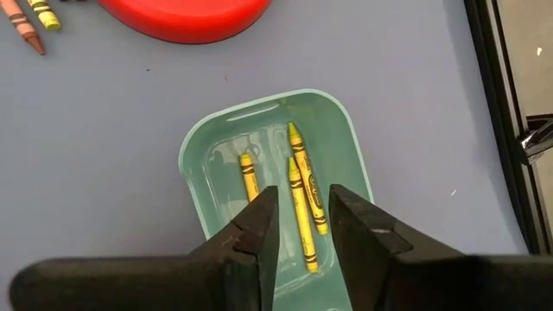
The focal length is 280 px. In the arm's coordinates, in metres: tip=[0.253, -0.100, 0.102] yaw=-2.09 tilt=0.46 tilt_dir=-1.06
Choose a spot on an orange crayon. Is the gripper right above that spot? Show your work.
Orange crayon: at (18, 18)
Going straight down, the gripper lands at: (254, 185)
Gap right in the picture ≈ -0.146 m
Gap up in the picture ≈ 0.102 m
Picture right, in the arm's axes = (cos(yaw), sin(yaw)) = (cos(-2.09), sin(-2.09)) = (-0.496, -0.868)
Picture up, in the arm's axes = (-sin(yaw), cos(yaw)) = (0.868, -0.496)
Move = gap right * picture right + gap up * picture up = -0.146 * (-0.496, -0.868) + 0.102 * (0.868, -0.496) = (0.161, 0.076) m
New position = tip + move = (0.253, -0.100) + (0.161, 0.076) = (0.414, -0.024) m
Distance to move = sqrt(0.161^2 + 0.076^2) = 0.178 m
Lined up (within 0.02 m)? 0.178 >= 0.02, so no
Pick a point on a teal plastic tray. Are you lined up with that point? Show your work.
Teal plastic tray: at (244, 129)
Going straight down, the gripper lands at: (254, 185)
Gap right in the picture ≈ -0.008 m
Gap up in the picture ≈ 0.042 m
Picture right, in the arm's axes = (cos(yaw), sin(yaw)) = (cos(-2.09), sin(-2.09)) = (-0.496, -0.868)
Picture up, in the arm's axes = (-sin(yaw), cos(yaw)) = (0.868, -0.496)
Move = gap right * picture right + gap up * picture up = -0.008 * (-0.496, -0.868) + 0.042 * (0.868, -0.496) = (0.040, -0.014) m
New position = tip + move = (0.253, -0.100) + (0.040, -0.014) = (0.293, -0.114) m
Distance to move = sqrt(0.040^2 + (-0.014)^2) = 0.042 m
Lined up (within 0.02 m)? 0.042 >= 0.02, so no
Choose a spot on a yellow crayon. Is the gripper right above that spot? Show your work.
Yellow crayon: at (296, 185)
Going straight down, the gripper lands at: (254, 185)
Gap right in the picture ≈ 0.031 m
Gap up in the picture ≈ 0.000 m
Picture right, in the arm's axes = (cos(yaw), sin(yaw)) = (cos(-2.09), sin(-2.09)) = (-0.496, -0.868)
Picture up, in the arm's axes = (-sin(yaw), cos(yaw)) = (0.868, -0.496)
Move = gap right * picture right + gap up * picture up = 0.031 * (-0.496, -0.868) + 0.000 * (0.868, -0.496) = (-0.015, -0.027) m
New position = tip + move = (0.253, -0.100) + (-0.015, -0.027) = (0.238, -0.127) m
Distance to move = sqrt((-0.015)^2 + (-0.027)^2) = 0.031 m
Lined up (within 0.02 m)? 0.031 >= 0.02, so no
